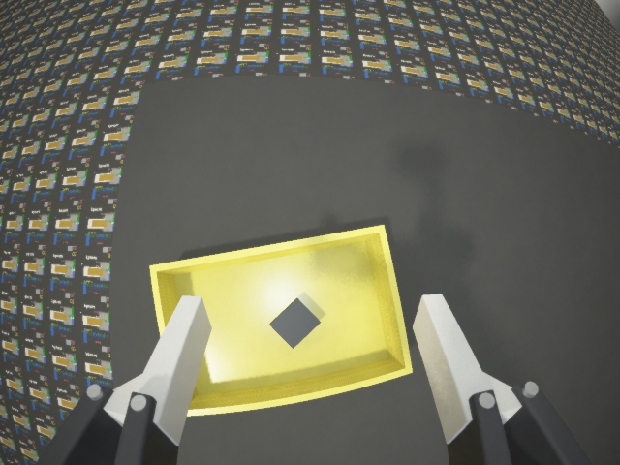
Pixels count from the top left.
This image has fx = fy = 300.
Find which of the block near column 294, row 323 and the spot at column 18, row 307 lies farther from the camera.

The more distant is the spot at column 18, row 307.

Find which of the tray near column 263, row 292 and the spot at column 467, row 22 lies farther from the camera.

The more distant is the spot at column 467, row 22.

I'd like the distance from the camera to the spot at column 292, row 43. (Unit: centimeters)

Maybe 113.1 cm.

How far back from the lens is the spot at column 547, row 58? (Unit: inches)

The camera is 53.5 in from the spot at column 547, row 58.

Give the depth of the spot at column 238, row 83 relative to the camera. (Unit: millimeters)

The camera is 315 mm from the spot at column 238, row 83.

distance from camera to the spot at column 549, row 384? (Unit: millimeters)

Somewhere near 279 mm.

